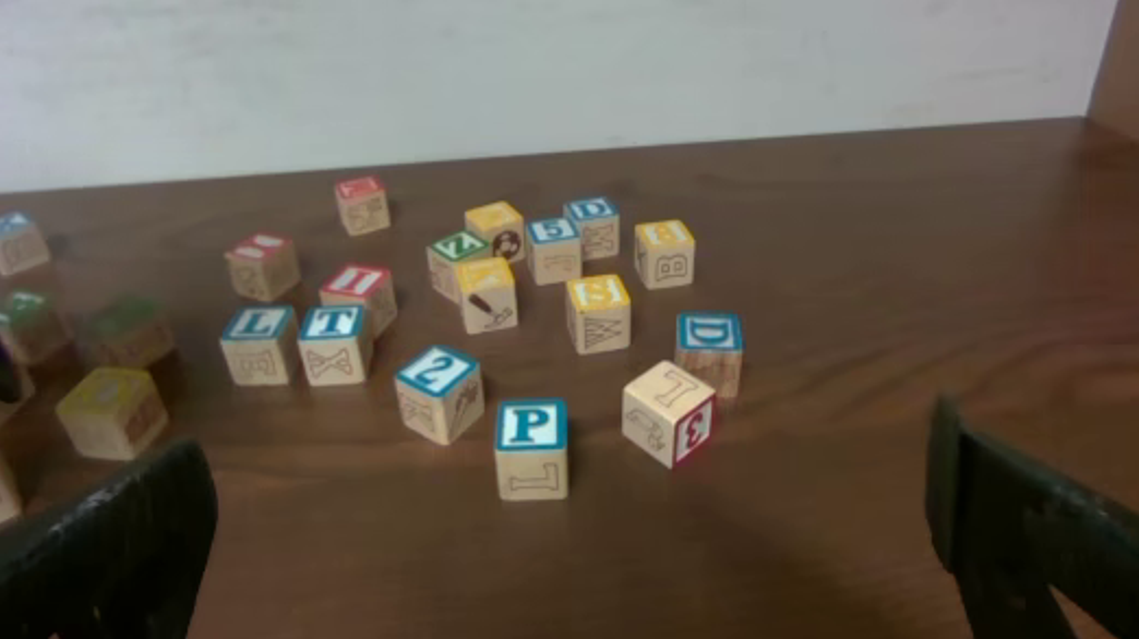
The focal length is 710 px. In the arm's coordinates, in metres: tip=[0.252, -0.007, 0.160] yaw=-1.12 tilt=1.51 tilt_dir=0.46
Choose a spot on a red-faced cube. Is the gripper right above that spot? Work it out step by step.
Red-faced cube: pixel (361, 284)
Where the gripper would land: below the picture
Gap right in the picture ≈ -0.124 m
Gap up in the picture ≈ 0.271 m
Picture right, in the arm's axes = (cos(yaw), sin(yaw)) = (cos(-1.12), sin(-1.12)) = (0.436, -0.900)
Picture up, in the arm's axes = (-sin(yaw), cos(yaw)) = (0.900, 0.436)
Move = gap right × picture right + gap up × picture up = -0.124 × (0.436, -0.900) + 0.271 × (0.900, 0.436) = (0.190, 0.230) m
Target = tip + move = (0.252, -0.007) + (0.190, 0.230) = (0.442, 0.223) m
Length of the move = √(0.190² + 0.230²) = 0.298 m
Lined up (within 0.02 m)? 0.298 ≥ 0.02, so no
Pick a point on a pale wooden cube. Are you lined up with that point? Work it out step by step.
Pale wooden cube: pixel (670, 400)
Where the gripper would land: below the picture
Gap right in the picture ≈ 0.038 m
Gap up in the picture ≈ 0.174 m
Picture right, in the arm's axes = (cos(yaw), sin(yaw)) = (cos(-1.12), sin(-1.12)) = (0.436, -0.900)
Picture up, in the arm's axes = (-sin(yaw), cos(yaw)) = (0.900, 0.436)
Move = gap right × picture right + gap up × picture up = 0.038 × (0.436, -0.900) + 0.174 × (0.900, 0.436) = (0.173, 0.042) m
Target = tip + move = (0.252, -0.007) + (0.173, 0.042) = (0.425, 0.035) m
Length of the move = √(0.173² + 0.042²) = 0.178 m
Lined up (within 0.02 m)? 0.178 ≥ 0.02, so no
